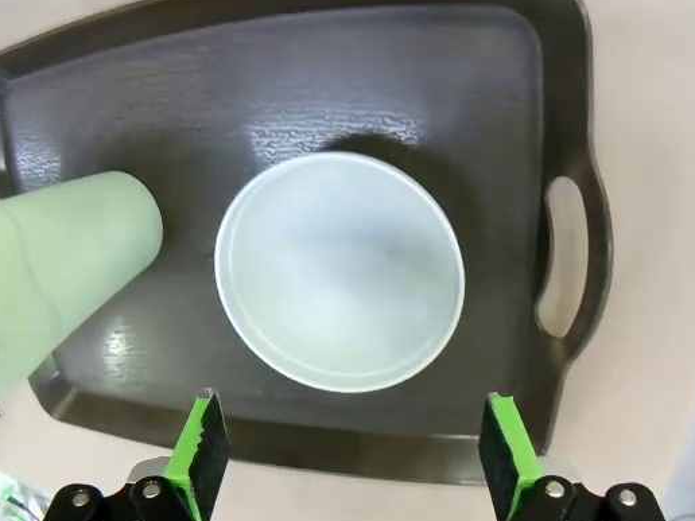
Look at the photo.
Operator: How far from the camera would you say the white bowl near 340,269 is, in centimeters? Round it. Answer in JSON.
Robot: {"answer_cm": 26}
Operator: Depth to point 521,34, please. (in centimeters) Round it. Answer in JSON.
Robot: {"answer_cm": 21}
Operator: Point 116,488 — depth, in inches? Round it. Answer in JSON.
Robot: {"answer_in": 16}
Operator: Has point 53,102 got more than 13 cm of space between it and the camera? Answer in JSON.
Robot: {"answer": true}
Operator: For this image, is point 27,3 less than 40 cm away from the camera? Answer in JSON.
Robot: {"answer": true}
